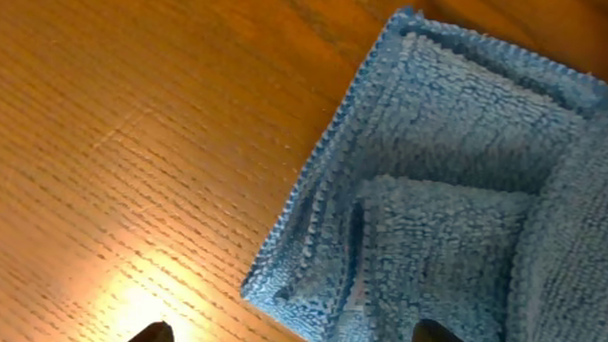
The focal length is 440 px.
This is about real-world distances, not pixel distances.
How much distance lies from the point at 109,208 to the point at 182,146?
0.114 feet

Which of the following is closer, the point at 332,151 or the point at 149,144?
the point at 332,151

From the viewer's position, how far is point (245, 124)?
0.465 feet

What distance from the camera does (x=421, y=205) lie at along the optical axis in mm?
111

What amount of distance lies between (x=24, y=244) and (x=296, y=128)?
0.355 feet

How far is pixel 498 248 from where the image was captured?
0.110m

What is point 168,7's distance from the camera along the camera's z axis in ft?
0.458

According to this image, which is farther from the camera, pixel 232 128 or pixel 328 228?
pixel 232 128

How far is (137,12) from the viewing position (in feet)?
0.461

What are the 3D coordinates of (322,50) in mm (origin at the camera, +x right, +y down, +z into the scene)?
(5, -37, 137)

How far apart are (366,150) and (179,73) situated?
0.066 metres

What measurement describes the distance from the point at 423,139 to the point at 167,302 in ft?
0.336

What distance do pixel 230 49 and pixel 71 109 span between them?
59 mm

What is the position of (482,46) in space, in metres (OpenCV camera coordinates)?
(0.050, -0.035, 0.127)

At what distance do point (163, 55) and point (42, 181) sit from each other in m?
0.063

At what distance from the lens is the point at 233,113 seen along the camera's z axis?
0.465 feet

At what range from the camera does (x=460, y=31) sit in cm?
12.5

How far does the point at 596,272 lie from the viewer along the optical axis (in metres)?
0.111

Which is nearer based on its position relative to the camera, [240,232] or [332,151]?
[332,151]

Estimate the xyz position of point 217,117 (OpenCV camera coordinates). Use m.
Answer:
(-0.028, -0.017, 0.142)

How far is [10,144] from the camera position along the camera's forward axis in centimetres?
15.0
